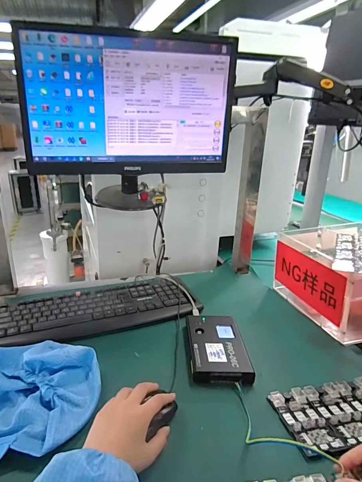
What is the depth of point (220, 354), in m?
0.566
